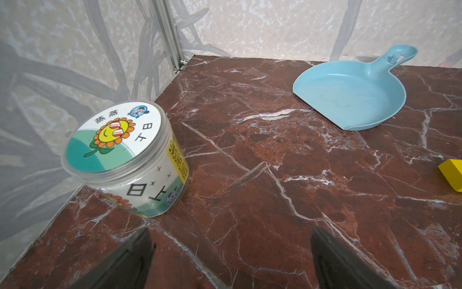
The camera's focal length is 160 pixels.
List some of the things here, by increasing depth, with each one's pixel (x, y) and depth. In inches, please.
- round plastic jar: [130, 152]; 4.9 in
- light blue dustpan: [354, 95]; 10.7 in

